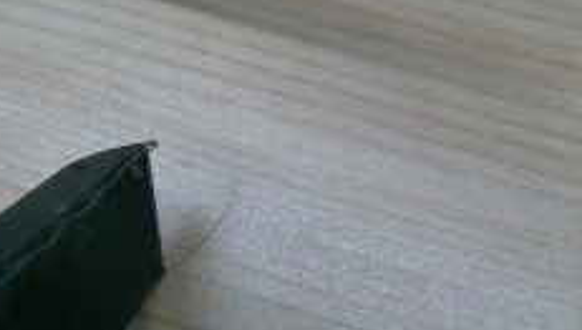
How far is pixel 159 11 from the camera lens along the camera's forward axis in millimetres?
125

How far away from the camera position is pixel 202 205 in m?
0.106

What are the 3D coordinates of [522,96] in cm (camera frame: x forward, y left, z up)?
(10.5, -4.7, 1.4)

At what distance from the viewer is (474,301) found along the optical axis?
0.092 m

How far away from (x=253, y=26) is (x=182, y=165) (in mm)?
34

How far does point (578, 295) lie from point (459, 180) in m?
0.029

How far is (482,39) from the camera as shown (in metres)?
0.111

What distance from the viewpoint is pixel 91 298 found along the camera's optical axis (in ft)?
0.243

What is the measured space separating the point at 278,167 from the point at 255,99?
16mm

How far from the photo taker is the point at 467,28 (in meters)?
0.112

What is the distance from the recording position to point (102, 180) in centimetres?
7.6

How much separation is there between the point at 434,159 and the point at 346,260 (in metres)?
0.025

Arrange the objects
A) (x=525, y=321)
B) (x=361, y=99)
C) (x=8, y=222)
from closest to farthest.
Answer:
(x=8, y=222)
(x=525, y=321)
(x=361, y=99)

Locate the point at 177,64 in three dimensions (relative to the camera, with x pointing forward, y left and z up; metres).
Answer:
(0.119, 0.023, 0.021)

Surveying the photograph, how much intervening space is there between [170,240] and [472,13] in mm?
77

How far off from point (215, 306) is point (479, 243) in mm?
47

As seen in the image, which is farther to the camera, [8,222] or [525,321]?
[525,321]

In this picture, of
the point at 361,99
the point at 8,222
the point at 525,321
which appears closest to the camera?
the point at 8,222

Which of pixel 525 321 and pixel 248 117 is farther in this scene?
pixel 248 117

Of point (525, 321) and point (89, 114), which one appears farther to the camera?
point (89, 114)

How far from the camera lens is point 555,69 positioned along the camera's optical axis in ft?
0.347

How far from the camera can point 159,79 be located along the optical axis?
0.118 meters

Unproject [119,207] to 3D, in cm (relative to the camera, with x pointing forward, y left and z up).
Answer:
(7.9, 2.3, -0.6)
